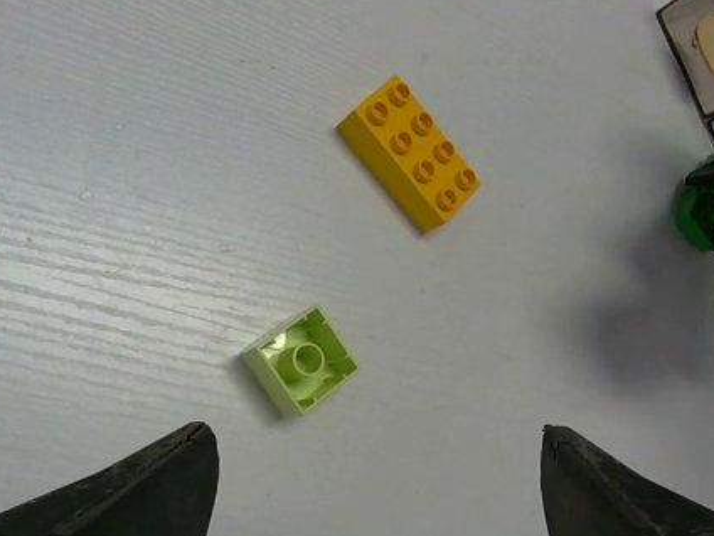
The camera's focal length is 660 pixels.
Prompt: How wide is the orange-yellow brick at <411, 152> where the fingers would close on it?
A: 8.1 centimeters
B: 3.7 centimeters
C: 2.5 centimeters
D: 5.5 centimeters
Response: B

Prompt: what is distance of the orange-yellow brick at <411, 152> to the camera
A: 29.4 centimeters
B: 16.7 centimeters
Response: A

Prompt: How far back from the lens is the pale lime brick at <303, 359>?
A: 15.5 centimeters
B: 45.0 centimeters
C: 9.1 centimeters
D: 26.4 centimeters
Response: D

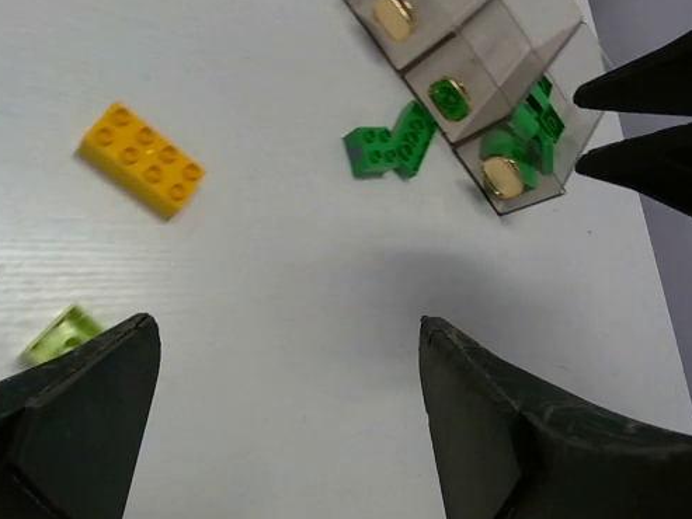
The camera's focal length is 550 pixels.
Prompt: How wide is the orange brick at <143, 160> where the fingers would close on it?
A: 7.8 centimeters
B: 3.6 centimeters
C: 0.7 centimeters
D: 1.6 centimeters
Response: B

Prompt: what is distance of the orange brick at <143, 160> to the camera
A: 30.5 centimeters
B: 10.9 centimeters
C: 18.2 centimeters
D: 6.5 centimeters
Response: A

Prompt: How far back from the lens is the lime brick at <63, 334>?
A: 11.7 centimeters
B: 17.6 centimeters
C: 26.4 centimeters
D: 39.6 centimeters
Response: C

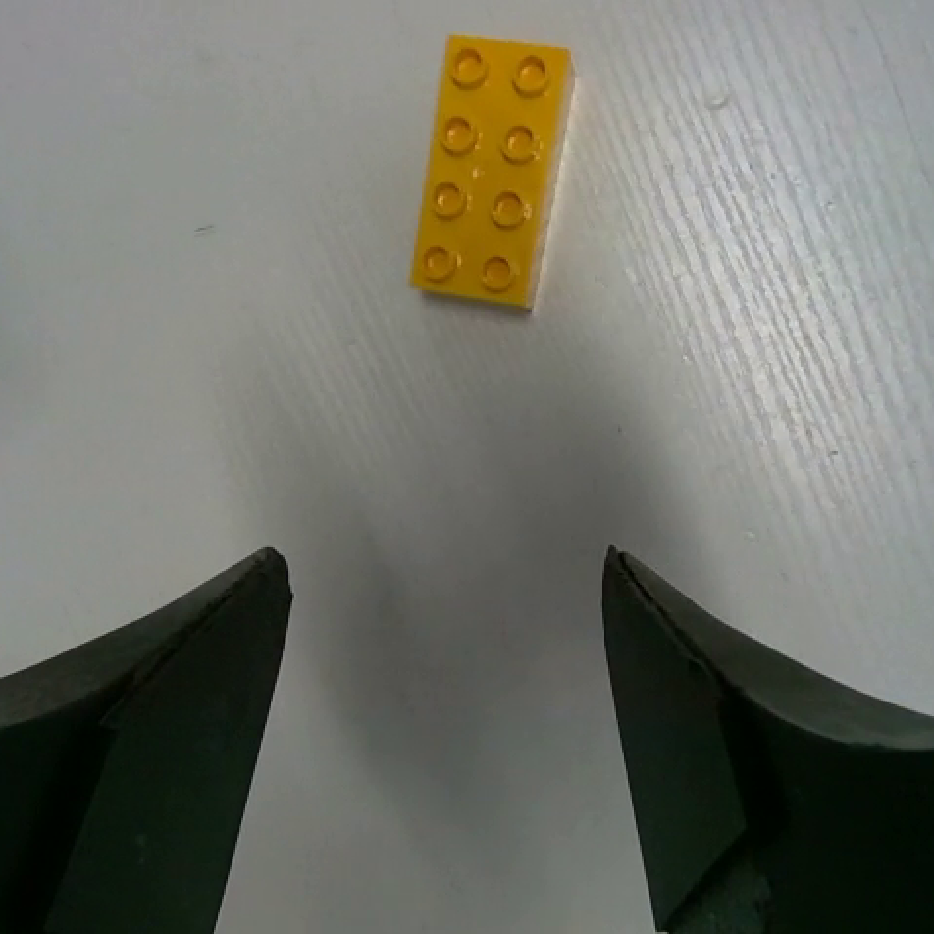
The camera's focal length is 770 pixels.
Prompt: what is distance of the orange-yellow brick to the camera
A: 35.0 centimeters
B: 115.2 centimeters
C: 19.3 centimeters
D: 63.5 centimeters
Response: C

